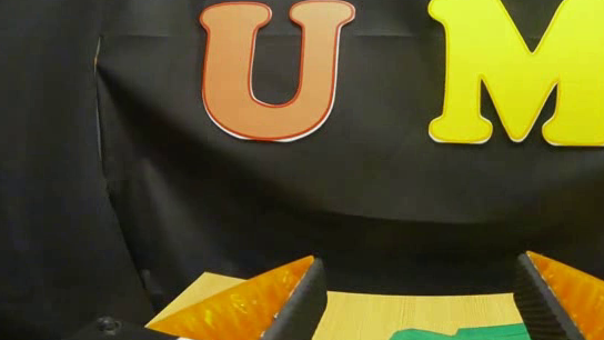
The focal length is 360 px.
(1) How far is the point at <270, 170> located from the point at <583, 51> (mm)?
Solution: 531 millimeters
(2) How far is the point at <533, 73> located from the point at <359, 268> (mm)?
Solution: 473 millimeters
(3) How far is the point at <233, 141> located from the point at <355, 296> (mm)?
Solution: 355 millimeters
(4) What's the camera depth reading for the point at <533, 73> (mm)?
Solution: 393 millimeters
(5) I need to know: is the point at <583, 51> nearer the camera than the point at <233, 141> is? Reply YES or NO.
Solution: YES
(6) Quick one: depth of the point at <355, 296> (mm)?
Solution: 583 millimeters
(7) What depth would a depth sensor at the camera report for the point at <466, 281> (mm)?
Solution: 561 millimeters
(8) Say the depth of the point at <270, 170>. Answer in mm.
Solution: 587 millimeters
